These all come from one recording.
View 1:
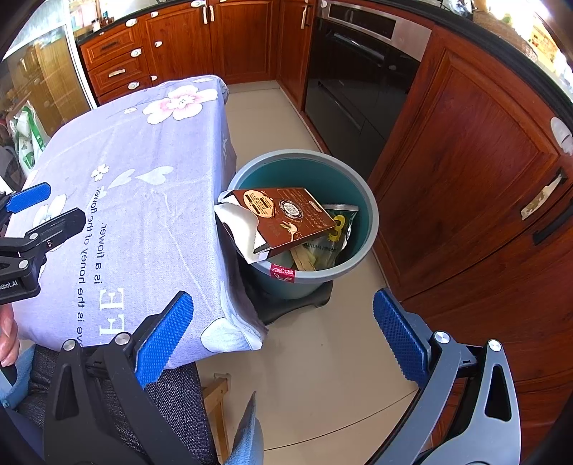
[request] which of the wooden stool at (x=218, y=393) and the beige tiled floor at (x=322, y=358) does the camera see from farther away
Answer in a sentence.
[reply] Of the wooden stool at (x=218, y=393) and the beige tiled floor at (x=322, y=358), the one farther from the camera is the beige tiled floor.
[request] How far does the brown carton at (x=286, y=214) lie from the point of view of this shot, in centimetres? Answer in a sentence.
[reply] From where the picture was taken, the brown carton at (x=286, y=214) is about 32.1 cm away.
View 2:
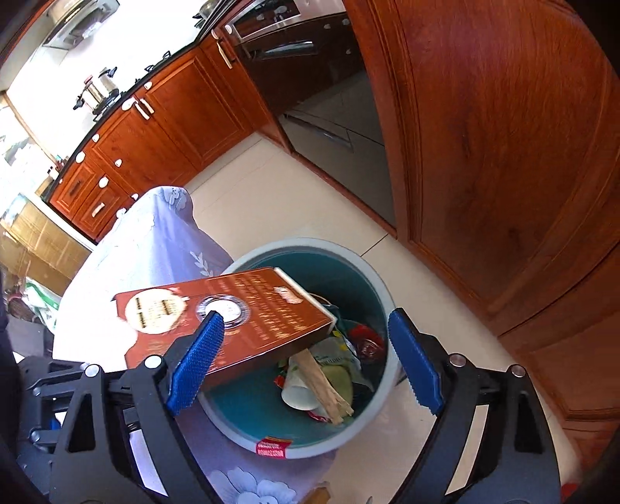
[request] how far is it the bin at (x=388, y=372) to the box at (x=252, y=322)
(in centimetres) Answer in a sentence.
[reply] The direct distance between the bin at (x=388, y=372) and the box at (x=252, y=322) works out to 11.4 cm.
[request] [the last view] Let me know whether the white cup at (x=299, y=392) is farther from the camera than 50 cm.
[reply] nope
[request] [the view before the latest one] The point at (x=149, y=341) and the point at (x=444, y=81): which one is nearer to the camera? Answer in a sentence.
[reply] From the camera's viewpoint, the closer of the point at (x=149, y=341) and the point at (x=444, y=81) is the point at (x=149, y=341).
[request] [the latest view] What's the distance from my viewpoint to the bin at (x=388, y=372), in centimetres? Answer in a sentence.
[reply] From the lens, the bin at (x=388, y=372) is about 16.1 cm away.
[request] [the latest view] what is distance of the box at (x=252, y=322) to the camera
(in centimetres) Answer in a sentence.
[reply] The box at (x=252, y=322) appears at a camera distance of 17.4 cm.
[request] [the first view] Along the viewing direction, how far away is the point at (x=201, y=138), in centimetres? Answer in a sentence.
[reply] The z-distance from the camera to the point at (x=201, y=138) is 30.2 cm.
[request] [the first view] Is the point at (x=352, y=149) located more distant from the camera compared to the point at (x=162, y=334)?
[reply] yep
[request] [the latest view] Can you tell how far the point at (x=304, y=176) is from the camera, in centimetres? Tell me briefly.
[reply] The point at (x=304, y=176) sits 98.7 cm from the camera.
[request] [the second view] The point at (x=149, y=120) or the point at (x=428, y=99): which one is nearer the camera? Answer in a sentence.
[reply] Of the point at (x=149, y=120) and the point at (x=428, y=99), the camera is closer to the point at (x=428, y=99).
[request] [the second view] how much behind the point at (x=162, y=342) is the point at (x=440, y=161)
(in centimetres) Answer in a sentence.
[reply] Depth-wise, the point at (x=440, y=161) exceeds the point at (x=162, y=342) by 14.3 cm.
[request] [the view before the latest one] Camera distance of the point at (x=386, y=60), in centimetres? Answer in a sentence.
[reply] The point at (x=386, y=60) lies at roughly 37.0 cm from the camera.
